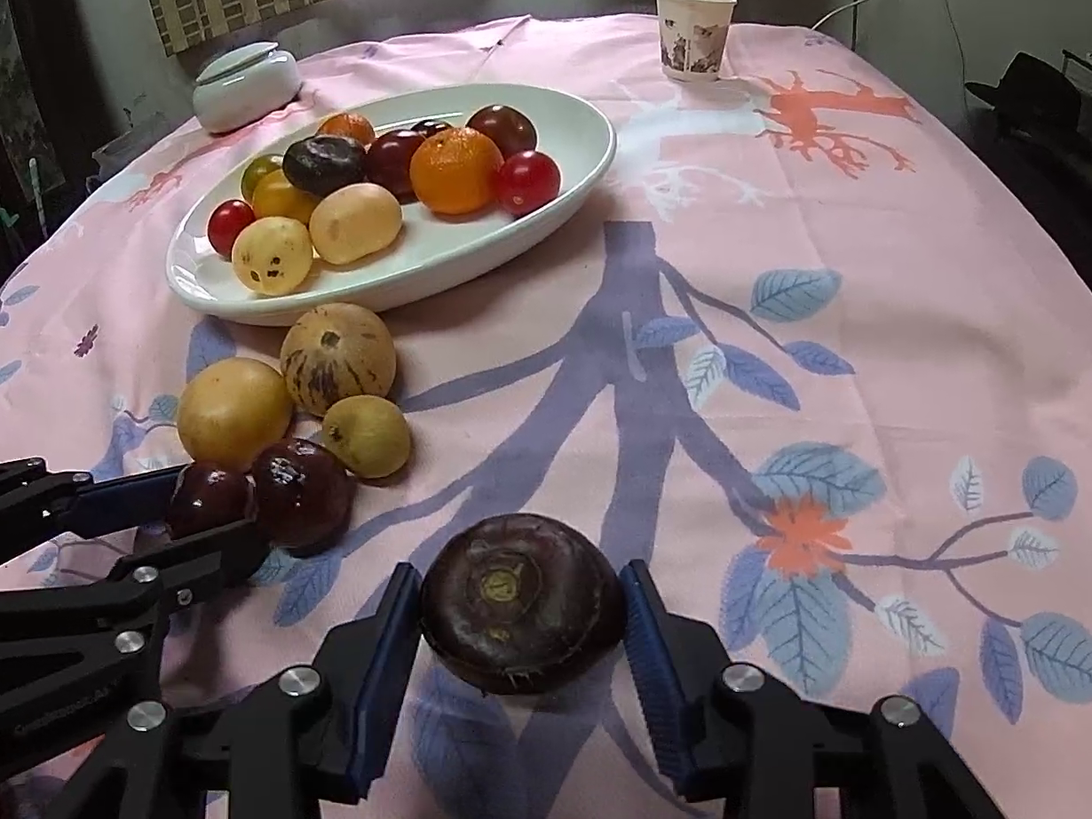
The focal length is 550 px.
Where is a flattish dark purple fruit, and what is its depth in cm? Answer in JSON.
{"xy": [522, 612], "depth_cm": 10.4}
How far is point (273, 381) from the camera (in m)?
0.181
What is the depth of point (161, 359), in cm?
23.9
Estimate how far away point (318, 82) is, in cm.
52.7
